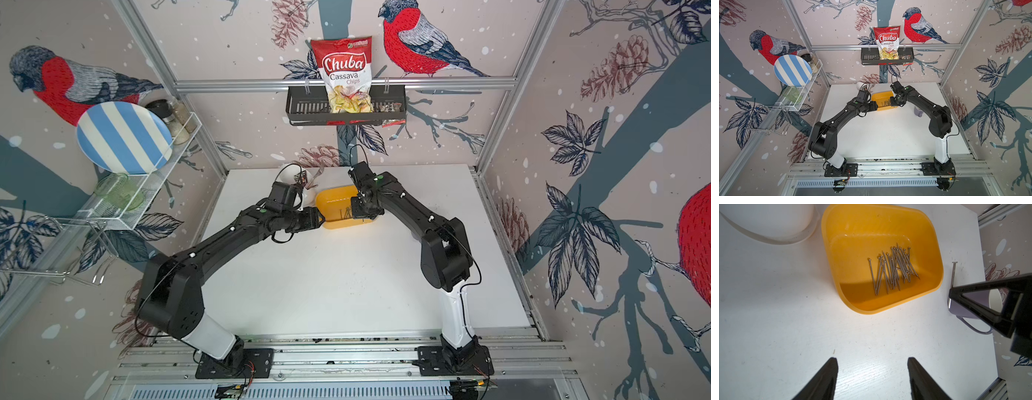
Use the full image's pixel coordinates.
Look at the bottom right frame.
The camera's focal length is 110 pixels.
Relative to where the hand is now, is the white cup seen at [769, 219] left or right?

From what I can see, left.

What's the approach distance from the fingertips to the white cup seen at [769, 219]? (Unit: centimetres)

Roughly 7.6 centimetres.

